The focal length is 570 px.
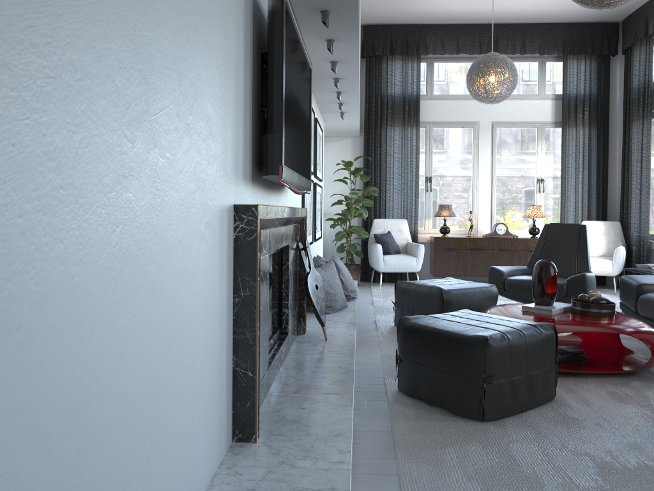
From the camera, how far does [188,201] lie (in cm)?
133

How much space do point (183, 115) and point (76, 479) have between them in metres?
0.78

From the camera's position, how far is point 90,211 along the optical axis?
0.85 m

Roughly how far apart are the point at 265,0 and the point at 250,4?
0.35m

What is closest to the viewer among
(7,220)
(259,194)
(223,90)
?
(7,220)

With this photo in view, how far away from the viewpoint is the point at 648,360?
3.28 m

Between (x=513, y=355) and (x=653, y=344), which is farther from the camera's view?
(x=653, y=344)

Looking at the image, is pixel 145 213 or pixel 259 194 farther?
pixel 259 194

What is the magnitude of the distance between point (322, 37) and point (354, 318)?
1.89 metres

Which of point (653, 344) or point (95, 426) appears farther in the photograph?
point (653, 344)

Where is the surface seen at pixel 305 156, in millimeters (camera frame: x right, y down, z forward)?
(-111, -343, 2925)

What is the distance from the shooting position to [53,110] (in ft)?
2.43

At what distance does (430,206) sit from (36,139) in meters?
6.85

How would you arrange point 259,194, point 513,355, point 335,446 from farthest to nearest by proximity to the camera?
point 513,355 > point 259,194 > point 335,446

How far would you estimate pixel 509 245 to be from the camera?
6.81 metres

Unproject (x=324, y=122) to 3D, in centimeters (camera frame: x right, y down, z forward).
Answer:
(-3, -110, 622)

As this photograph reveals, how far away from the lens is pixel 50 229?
74cm

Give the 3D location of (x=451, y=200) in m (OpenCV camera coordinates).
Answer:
(1.62, -0.29, 7.35)

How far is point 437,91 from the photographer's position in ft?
24.1

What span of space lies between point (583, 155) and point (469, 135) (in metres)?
1.42

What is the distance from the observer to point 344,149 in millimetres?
7397

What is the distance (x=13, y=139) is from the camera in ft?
2.16

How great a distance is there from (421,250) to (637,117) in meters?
2.92
